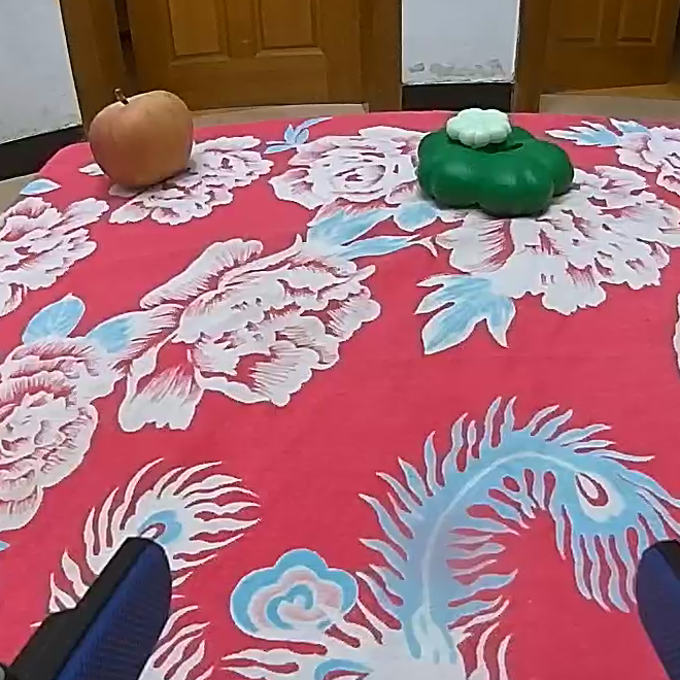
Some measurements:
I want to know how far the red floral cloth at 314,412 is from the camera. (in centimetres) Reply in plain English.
The red floral cloth at 314,412 appears at a camera distance of 24.0 cm.
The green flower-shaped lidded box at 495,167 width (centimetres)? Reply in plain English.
The width across the green flower-shaped lidded box at 495,167 works out to 9.4 cm.
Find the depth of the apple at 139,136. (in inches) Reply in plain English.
In this image, the depth of the apple at 139,136 is roughly 14.0 in.
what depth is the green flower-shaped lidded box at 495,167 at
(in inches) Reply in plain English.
From where the picture was taken, the green flower-shaped lidded box at 495,167 is about 13.5 in away.
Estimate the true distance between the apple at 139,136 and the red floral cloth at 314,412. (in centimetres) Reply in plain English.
The distance of the apple at 139,136 from the red floral cloth at 314,412 is about 24.1 cm.
